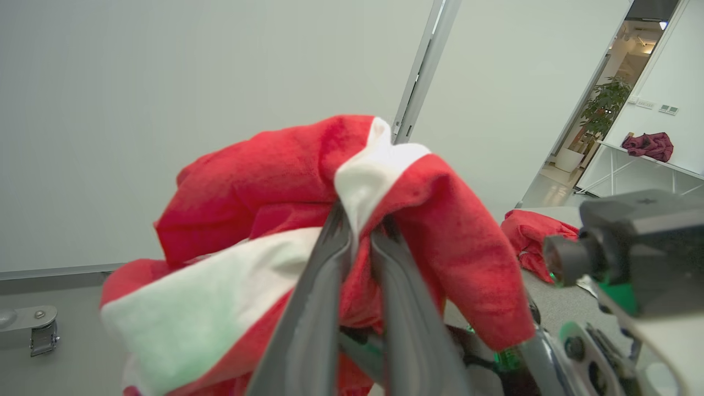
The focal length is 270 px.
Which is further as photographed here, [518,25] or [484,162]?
[484,162]

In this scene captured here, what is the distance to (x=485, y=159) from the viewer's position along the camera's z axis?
42.00 inches

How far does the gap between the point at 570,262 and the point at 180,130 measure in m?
0.60

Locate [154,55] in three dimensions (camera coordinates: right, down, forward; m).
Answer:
(-0.332, -0.222, 0.433)

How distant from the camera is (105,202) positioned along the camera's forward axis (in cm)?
49.8

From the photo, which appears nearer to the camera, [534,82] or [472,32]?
[472,32]

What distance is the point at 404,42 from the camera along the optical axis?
65.7 cm

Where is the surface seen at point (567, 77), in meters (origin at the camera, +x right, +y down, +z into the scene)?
(0.883, -0.457, 1.077)

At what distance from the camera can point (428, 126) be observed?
0.83 m

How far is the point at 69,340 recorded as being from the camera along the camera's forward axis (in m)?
0.47

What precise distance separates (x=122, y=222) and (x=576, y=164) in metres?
5.50

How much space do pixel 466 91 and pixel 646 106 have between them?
377.5cm

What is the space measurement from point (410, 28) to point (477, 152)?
0.56m

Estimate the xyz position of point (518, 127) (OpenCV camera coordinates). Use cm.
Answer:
(66.4, -24.5, 107.1)

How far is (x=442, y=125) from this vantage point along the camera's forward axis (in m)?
0.86

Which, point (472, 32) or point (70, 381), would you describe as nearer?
point (70, 381)

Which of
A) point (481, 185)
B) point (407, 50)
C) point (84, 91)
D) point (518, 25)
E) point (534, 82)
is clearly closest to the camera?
point (84, 91)

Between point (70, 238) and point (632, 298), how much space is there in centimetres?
76.3

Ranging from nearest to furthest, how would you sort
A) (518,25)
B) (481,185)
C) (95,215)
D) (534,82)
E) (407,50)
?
(95,215) → (407,50) → (518,25) → (534,82) → (481,185)

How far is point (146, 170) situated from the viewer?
0.51 m

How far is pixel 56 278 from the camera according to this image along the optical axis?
1.856 feet

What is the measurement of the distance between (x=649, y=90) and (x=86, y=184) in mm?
4780

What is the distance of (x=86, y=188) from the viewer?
0.47 m
